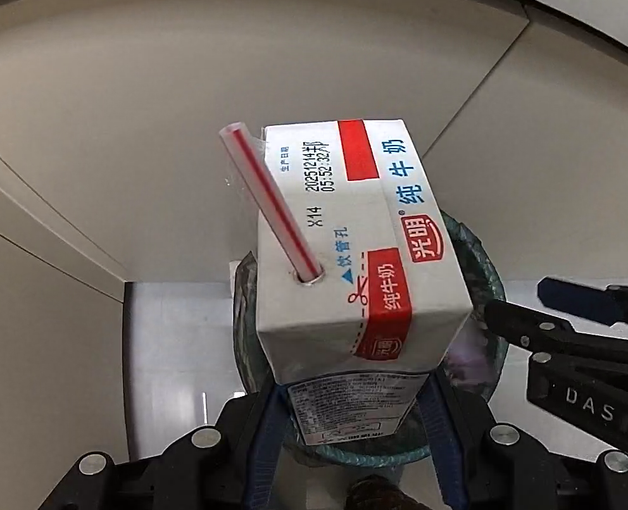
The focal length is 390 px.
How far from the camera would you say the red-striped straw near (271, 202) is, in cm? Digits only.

6.9

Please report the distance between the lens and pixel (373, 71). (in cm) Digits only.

22.3

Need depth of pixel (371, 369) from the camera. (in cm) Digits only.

8.7

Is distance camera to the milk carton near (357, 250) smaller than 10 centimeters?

yes

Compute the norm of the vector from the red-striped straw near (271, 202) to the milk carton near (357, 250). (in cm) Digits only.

2.1

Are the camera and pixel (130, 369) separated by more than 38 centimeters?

yes

